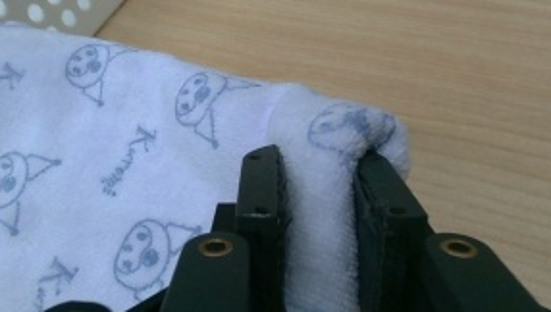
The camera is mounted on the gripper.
Estimate how far from the lens the towel seen at (41, 183) is.
12.8 cm
Work out how far the towel seen at (41, 183) is from the surface at (74, 137).
1.8 cm
Is the surface at (399, 218) further back in the scene than the surface at (74, 137)? Answer yes or no.
No
distance camera the surface at (168, 106)
12.3 cm
How much deeper does the surface at (183, 24) sit in the image than the surface at (31, 133)?
11.7 cm
Estimate the distance between the camera and the surface at (332, 243).
8.3 cm
What's the z-distance of the surface at (141, 241) from the camera?
10.8 cm
Now find how far the surface at (332, 243) is from the surface at (183, 24).
20.9 cm
